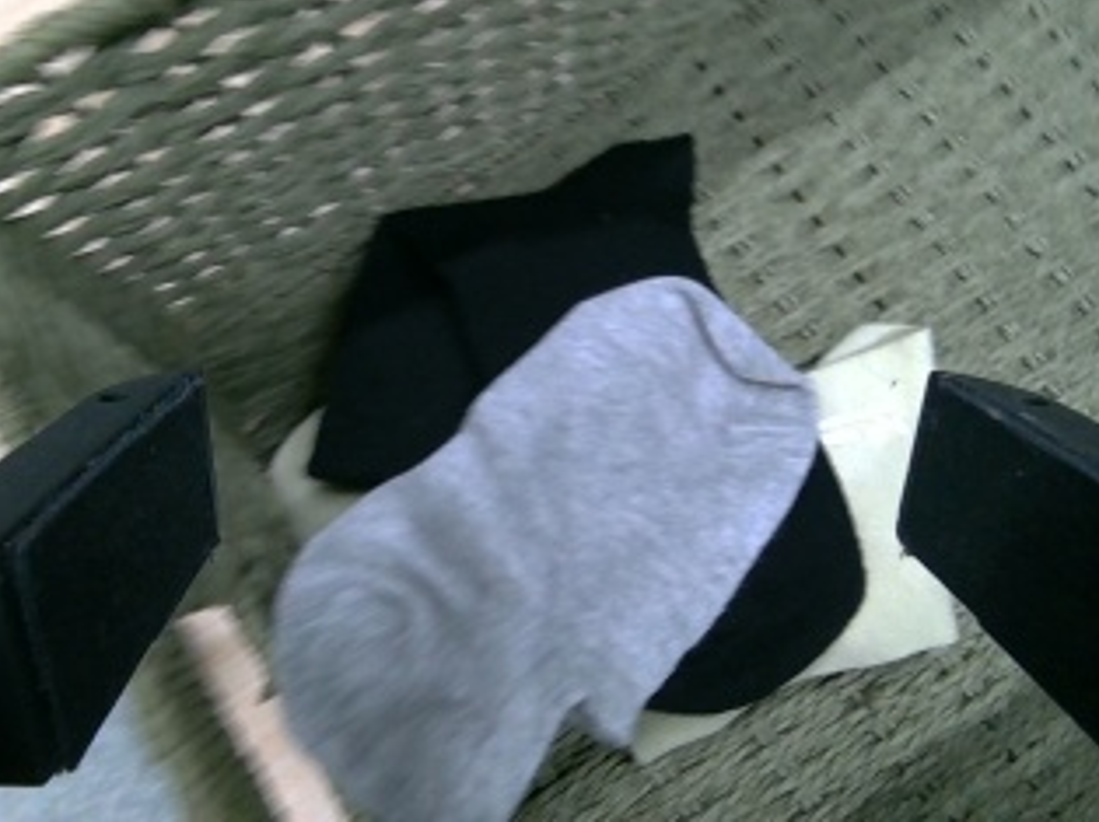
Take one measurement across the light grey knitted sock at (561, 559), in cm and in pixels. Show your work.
Actual size ≈ 14.2 cm
Opposite edges: (327, 767), (783, 364)
Apparent size = √((783 − 327)² + (767 − 364)²) = 609 px
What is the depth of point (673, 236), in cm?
22.1
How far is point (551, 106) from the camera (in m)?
0.227
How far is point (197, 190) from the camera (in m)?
0.173
